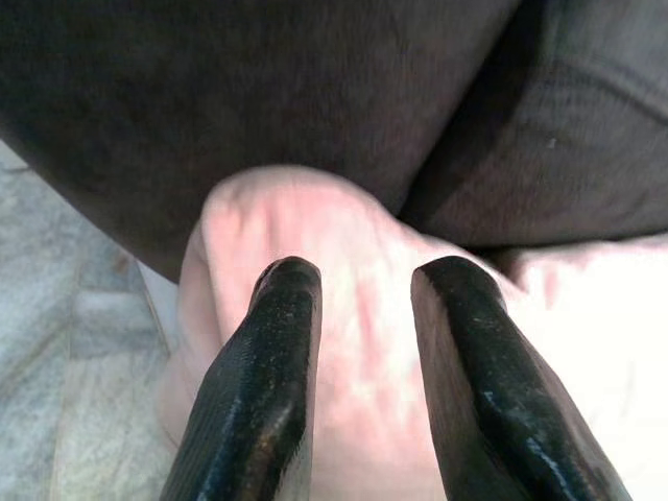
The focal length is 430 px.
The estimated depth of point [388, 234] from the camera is 183mm.
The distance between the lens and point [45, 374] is 419mm.
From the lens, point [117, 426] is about 409mm away.
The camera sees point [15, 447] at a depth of 389mm.
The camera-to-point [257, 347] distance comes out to 62mm.
